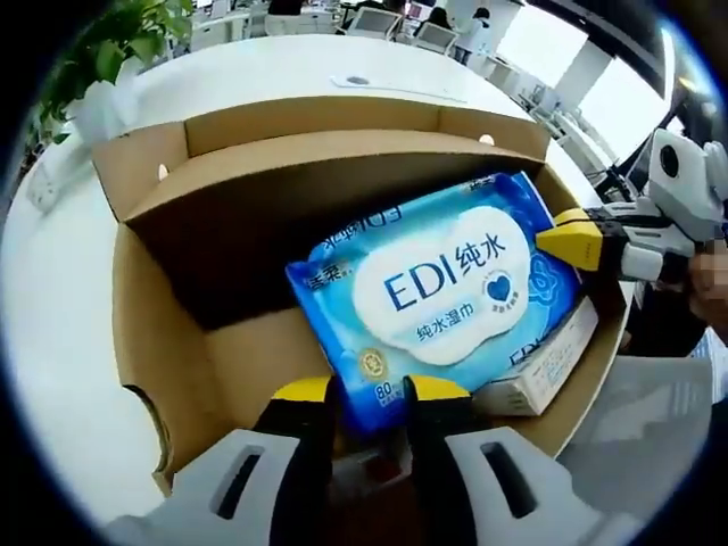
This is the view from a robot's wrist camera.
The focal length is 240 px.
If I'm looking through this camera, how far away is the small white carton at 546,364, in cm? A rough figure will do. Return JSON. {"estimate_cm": 10}
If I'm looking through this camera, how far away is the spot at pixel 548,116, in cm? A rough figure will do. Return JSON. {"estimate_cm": 234}
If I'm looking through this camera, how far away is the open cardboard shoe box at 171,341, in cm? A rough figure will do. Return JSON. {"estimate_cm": 7}
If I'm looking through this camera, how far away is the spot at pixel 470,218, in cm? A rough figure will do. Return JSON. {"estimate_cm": 13}
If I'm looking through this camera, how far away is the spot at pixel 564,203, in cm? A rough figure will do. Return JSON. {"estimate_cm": 15}
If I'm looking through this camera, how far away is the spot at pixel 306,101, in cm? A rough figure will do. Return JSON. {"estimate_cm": 18}
